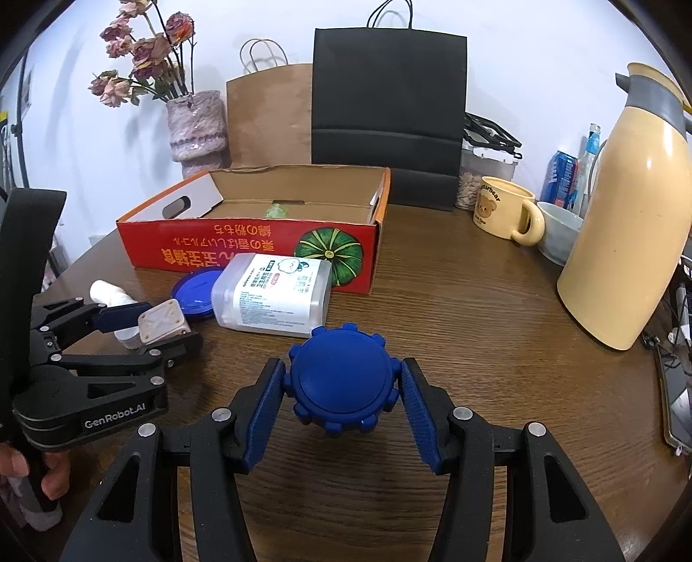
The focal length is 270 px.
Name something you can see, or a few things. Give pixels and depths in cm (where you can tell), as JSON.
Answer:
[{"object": "yellow thermos", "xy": [627, 242]}, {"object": "blue cog-edged disc", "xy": [342, 381], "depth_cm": 10.6}, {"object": "flower vase", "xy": [197, 130], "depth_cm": 40.1}, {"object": "case", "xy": [162, 324], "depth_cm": 16.1}]

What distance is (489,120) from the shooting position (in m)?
0.378

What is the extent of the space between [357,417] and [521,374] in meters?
0.151

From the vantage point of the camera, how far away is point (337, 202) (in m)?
0.413

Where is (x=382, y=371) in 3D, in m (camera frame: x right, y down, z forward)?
(0.017, 0.033, 0.109)

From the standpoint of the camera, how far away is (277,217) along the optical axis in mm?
305

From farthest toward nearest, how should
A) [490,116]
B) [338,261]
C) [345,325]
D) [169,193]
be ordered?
[490,116] > [169,193] > [338,261] > [345,325]

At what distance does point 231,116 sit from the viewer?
17.30 inches

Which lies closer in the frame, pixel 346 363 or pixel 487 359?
pixel 346 363

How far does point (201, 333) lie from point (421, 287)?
0.207 m

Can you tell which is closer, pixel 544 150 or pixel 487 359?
pixel 487 359

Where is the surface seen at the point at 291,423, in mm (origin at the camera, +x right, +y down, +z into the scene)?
(-31, 79, 145)

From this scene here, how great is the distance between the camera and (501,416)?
14.1cm

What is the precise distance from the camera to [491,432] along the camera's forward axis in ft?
0.203

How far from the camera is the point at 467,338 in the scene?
7.82 inches

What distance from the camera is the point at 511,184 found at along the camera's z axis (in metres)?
0.362

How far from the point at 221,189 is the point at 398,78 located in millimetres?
364

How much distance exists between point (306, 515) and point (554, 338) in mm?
250
